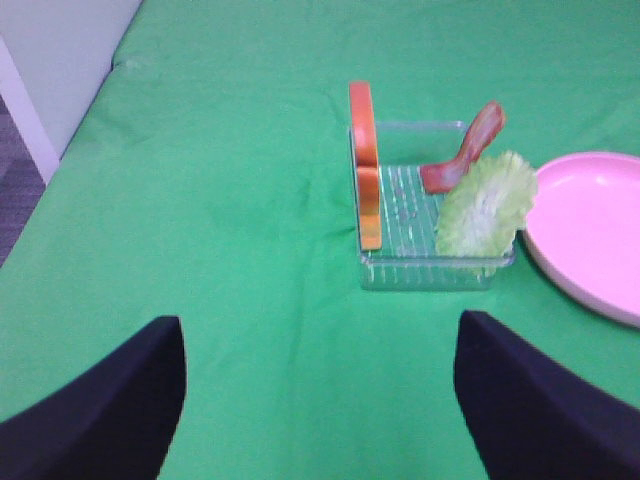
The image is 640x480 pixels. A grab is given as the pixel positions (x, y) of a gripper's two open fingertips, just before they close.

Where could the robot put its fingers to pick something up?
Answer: [[325, 160], [398, 156]]

